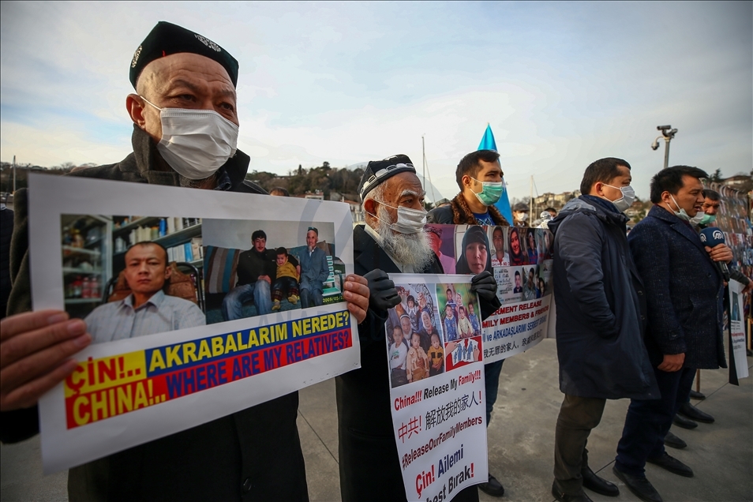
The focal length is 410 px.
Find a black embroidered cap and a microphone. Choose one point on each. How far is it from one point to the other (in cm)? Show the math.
Black embroidered cap: pixel (176, 45), depth ≈ 72.2 cm
Microphone: pixel (712, 241), depth ≈ 147.4 cm
Offset across the image ≈ 158.4 cm
Depth offset = 147.4 - 72.2 = 75.2 cm
Total distance = √(offset across the image² + depth offset²) = √(158.4² + 75.2²) = 175.3 cm
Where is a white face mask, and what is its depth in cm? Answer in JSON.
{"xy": [196, 140], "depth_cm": 71.3}
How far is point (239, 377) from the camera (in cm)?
60.2
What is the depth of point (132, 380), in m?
0.531
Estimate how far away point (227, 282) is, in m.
0.604
